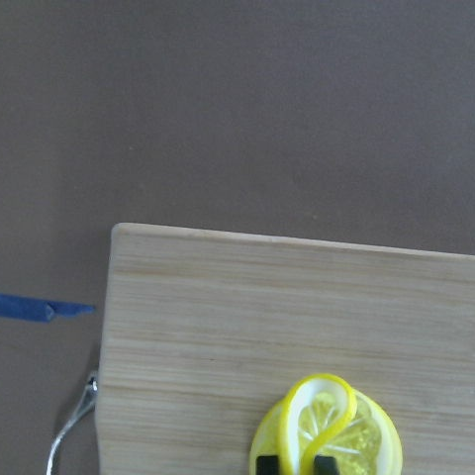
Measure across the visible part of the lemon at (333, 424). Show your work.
Actual size ≈ 5.0 cm
Edge pixels: (260, 424), (392, 424)
Size in pixels = 392 − 260 = 132 px
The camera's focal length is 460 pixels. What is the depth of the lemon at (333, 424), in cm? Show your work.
Distance from the camera = focal length × actual size ÷ size in pixels = 460 × 5.0 ÷ 132 = 17.4 cm
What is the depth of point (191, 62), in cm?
19.8
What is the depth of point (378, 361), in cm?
18.5
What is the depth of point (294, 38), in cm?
19.8
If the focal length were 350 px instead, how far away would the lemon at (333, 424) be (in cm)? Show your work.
Distance from the camera = focal length × actual size ÷ size in pixels = 350 × 5.0 ÷ 132 = 13.3 cm
